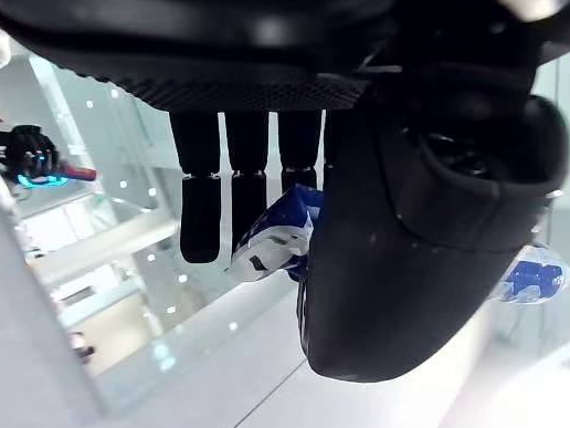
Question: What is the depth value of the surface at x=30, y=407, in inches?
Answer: 19 inches

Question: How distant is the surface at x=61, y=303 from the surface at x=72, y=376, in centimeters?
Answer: 12 centimeters

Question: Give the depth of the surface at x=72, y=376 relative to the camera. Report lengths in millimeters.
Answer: 507 millimeters

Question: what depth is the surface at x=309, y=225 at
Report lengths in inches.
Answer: 4 inches

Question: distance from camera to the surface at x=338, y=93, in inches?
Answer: 3 inches

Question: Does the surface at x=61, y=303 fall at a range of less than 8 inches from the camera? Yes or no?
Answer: no

